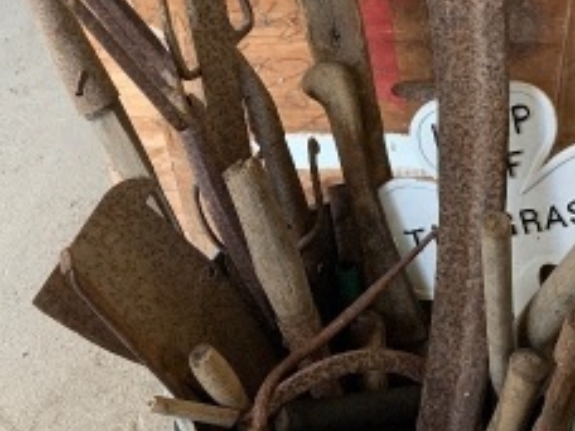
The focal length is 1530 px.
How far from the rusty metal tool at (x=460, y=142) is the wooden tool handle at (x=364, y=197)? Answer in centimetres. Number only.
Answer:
13.0
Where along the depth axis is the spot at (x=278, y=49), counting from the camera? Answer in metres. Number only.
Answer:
1.406
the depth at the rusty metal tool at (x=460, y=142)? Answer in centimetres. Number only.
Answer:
108.9
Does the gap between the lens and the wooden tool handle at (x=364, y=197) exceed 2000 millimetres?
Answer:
No.
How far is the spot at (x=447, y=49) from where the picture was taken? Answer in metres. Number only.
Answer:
1.085
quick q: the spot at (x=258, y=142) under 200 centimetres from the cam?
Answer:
Yes.
